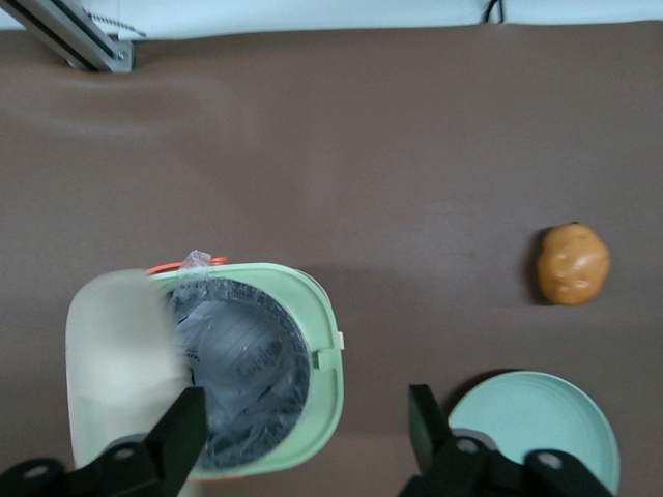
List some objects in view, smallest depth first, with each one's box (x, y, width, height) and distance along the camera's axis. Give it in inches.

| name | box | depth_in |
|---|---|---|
| green trash bin | [150, 263, 193, 216] | 12.1 |
| light green plate | [449, 371, 170, 123] | 17.9 |

